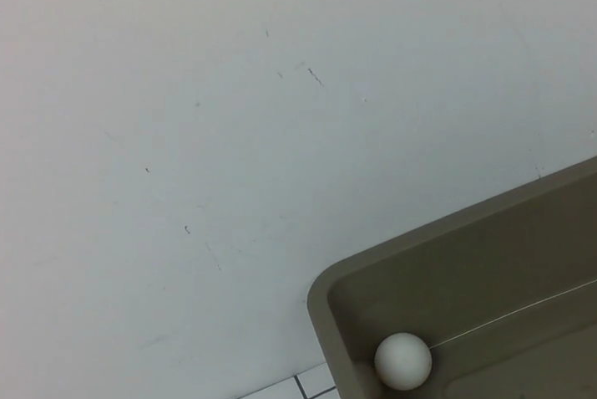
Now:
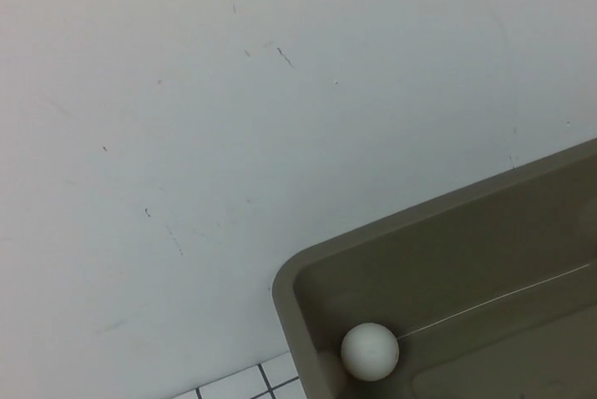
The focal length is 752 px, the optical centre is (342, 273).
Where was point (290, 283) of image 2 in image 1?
[324, 295]
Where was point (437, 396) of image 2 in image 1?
out of view
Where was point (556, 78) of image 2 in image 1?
[579, 90]
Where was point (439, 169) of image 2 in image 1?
[467, 182]
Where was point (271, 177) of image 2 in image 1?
[304, 194]
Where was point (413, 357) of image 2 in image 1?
[446, 366]
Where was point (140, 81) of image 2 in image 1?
[180, 107]
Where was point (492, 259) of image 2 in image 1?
[521, 268]
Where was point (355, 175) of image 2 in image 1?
[385, 190]
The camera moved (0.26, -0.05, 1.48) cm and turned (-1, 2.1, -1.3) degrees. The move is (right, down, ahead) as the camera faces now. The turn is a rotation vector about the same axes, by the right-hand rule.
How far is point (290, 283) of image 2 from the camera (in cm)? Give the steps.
Match in image 1: (324, 295)
Lens distortion: small
Without the rotation = (324, 295) rotated by (1, -2.1, 1.3) degrees = (296, 281)
Parallax in x = 296 − 290 = 6 px, too small to triangulate
Estimated depth ≈ 45.6 cm
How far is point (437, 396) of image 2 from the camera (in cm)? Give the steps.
Match in image 1: out of view, so can't triangulate
Estimated depth ≈ 49.7 cm
